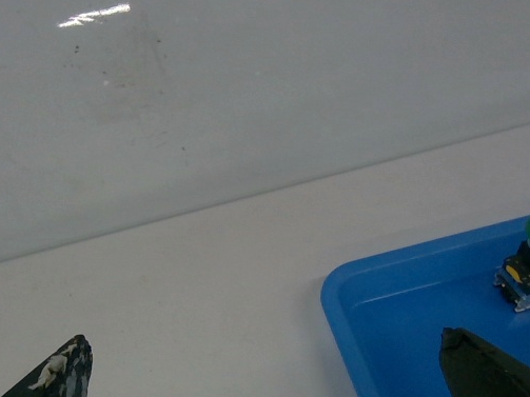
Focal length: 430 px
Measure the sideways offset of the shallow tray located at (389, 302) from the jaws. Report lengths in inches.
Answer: The TCP must translate sideways to align with the shallow tray located at (389, 302), by 4.8 in right.
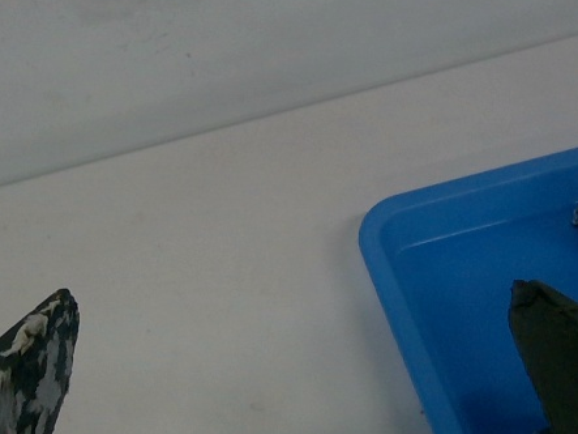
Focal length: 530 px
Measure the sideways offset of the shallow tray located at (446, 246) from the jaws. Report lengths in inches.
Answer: The TCP must translate sideways to align with the shallow tray located at (446, 246), by 4.8 in right.
